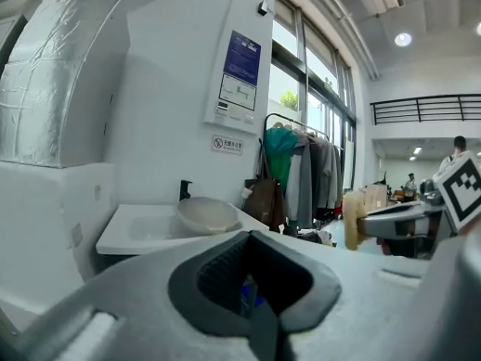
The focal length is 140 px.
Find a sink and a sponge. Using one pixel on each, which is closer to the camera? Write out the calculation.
Sink: pixel (206, 215), depth ~ 75.2 cm
Sponge: pixel (355, 219), depth ~ 18.5 cm
Depths: 18.5 < 75.2
Closer to the camera: sponge
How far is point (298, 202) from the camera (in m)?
1.009
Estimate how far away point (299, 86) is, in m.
1.996
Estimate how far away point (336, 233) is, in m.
2.194
